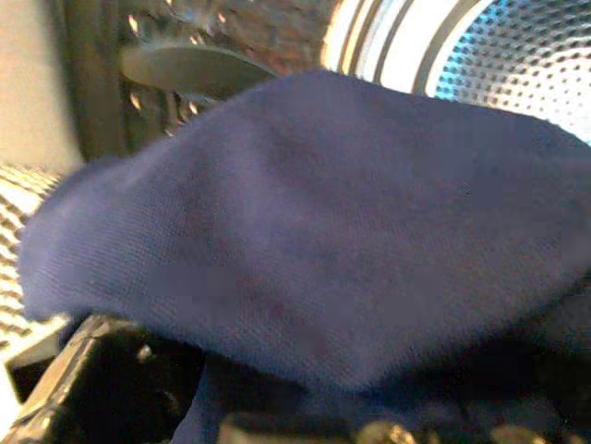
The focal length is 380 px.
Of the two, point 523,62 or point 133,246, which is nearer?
point 133,246

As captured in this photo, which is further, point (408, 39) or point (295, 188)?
point (408, 39)

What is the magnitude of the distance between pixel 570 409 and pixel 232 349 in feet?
0.208

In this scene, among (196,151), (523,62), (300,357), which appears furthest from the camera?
(523,62)

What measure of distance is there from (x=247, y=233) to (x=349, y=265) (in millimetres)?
19

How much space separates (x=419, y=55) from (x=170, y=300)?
55.0 centimetres

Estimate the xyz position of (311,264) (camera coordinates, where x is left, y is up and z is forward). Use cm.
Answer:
(-0.3, -0.8, 6.2)

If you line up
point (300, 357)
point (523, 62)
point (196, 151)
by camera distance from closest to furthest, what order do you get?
1. point (300, 357)
2. point (196, 151)
3. point (523, 62)

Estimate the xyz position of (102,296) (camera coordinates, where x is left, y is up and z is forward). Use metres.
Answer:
(0.032, -0.013, 0.061)

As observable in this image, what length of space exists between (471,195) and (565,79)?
1.647 ft

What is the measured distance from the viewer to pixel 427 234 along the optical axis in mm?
62

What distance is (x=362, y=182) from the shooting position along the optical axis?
72 mm

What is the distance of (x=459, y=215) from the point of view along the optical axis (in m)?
0.064

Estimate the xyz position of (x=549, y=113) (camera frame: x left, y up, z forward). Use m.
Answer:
(-0.312, 0.128, 0.459)

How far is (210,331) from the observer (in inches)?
2.37

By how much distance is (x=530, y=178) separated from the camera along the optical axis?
0.069 m

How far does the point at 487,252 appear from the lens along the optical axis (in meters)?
0.060

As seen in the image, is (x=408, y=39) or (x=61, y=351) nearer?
(x=61, y=351)

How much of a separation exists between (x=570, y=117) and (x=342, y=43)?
303 millimetres

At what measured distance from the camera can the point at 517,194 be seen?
6.7 cm

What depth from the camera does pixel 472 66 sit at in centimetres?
49.2

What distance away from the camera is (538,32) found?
45.2cm

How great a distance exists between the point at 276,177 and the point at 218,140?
1.8 centimetres
